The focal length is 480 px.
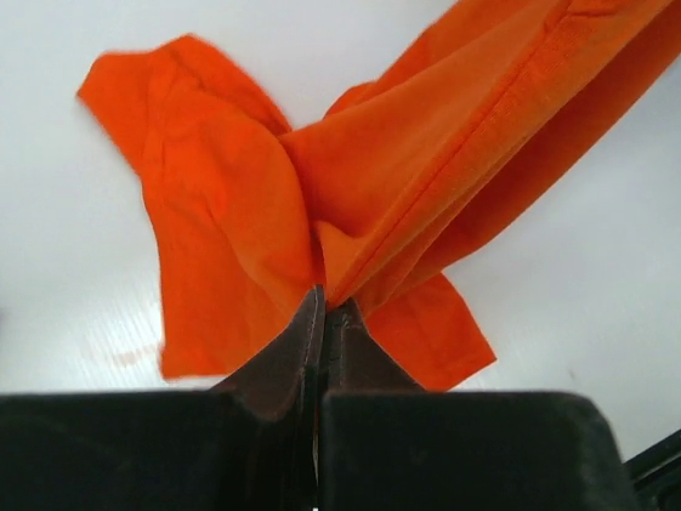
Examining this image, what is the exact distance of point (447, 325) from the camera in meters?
0.386

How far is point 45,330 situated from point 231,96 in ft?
0.761

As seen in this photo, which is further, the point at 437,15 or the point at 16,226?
the point at 437,15

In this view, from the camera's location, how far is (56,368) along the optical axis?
36.4 cm

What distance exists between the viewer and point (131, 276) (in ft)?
1.240

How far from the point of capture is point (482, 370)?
0.396m

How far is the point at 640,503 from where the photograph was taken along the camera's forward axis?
39.3cm

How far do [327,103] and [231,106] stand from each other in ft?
0.274

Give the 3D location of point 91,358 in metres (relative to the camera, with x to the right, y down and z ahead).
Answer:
(-0.189, 0.079, 0.368)

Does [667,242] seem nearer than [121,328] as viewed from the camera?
No

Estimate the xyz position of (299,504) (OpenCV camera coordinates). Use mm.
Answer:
(-6, 35, 68)

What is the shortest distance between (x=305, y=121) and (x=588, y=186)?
0.265 meters

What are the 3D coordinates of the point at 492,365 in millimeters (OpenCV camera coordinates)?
(128, 93, 398)

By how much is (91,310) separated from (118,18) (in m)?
0.245

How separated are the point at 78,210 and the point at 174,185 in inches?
3.13

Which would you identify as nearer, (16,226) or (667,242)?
(16,226)

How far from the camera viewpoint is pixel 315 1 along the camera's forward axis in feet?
1.389

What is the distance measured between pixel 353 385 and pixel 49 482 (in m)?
0.052

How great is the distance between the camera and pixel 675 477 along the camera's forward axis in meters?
0.399

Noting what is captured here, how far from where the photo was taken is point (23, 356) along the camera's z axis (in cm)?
36.3

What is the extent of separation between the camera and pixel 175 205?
1.236 ft
